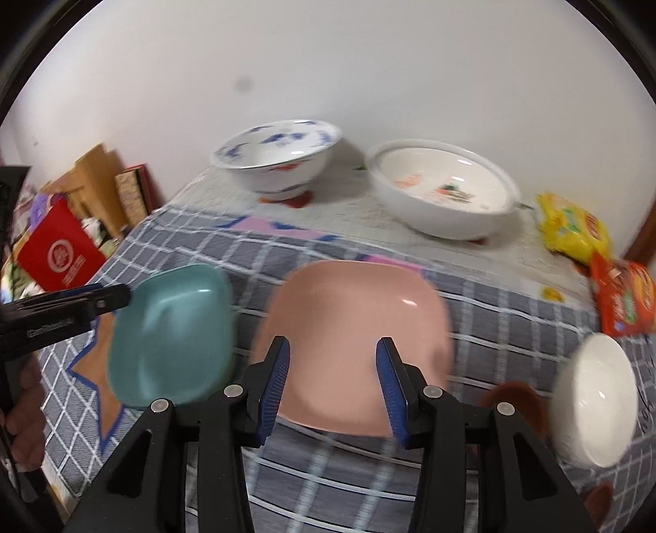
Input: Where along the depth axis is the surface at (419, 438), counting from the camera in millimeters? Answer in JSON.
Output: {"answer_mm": 62}
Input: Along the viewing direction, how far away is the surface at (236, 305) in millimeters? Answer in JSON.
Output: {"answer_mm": 230}
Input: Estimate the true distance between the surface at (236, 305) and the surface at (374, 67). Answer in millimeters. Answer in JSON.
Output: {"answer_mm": 375}
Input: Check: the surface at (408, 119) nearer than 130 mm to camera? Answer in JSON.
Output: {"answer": false}
